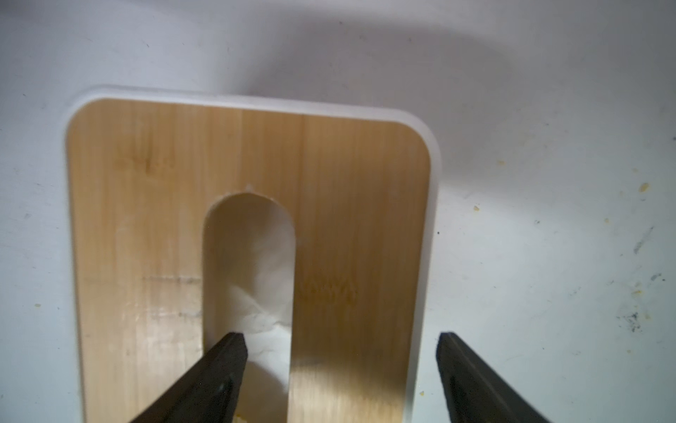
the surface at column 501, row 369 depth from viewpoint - 204 mm
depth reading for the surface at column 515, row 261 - 180 mm
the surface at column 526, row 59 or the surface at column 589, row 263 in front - the surface at column 526, row 59
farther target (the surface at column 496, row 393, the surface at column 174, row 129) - the surface at column 174, row 129
